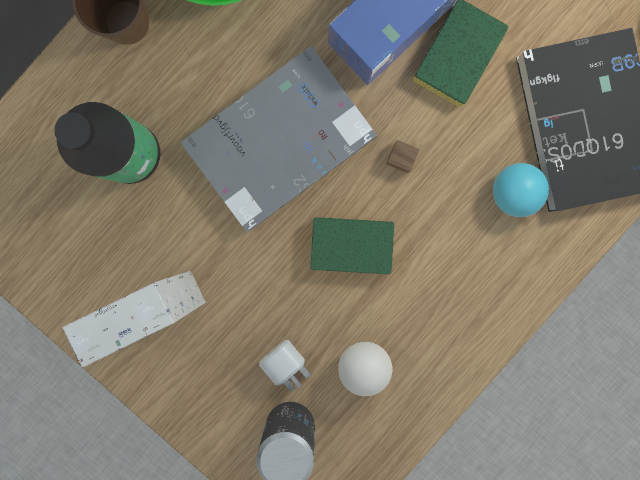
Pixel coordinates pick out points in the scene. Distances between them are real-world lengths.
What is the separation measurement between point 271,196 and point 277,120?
0.263ft

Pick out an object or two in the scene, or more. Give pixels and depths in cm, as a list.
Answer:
- bottle [106,144]: 67.8 cm
- can [287,443]: 70.7 cm

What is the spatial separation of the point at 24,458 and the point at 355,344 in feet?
4.126

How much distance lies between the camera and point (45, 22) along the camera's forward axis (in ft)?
3.332

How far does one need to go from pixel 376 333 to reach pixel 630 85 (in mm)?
374

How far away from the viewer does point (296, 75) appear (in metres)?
0.811

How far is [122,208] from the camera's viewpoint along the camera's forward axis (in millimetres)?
838

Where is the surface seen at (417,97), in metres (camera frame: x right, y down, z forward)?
(0.106, -0.154, 0.836)

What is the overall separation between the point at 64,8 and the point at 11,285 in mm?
406

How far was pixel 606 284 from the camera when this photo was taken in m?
1.760

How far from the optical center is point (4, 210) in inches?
33.00

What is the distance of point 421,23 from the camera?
758mm

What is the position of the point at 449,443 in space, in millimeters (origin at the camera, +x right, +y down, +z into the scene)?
(296, 466, 1765)

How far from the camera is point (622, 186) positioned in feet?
2.651

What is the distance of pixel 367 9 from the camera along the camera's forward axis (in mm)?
757
